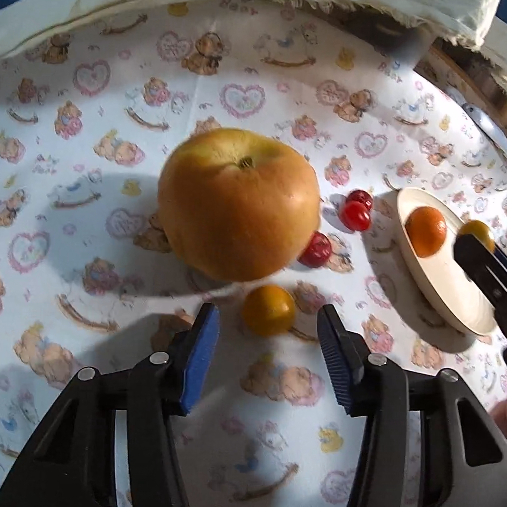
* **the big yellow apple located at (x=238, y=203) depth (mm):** 94
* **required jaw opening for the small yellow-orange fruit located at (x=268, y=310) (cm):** 2.9
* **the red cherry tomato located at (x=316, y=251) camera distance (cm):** 16.8
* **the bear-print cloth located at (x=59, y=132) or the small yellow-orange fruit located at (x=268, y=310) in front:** small yellow-orange fruit
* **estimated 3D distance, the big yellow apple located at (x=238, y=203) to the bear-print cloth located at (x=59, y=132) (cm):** 19.7
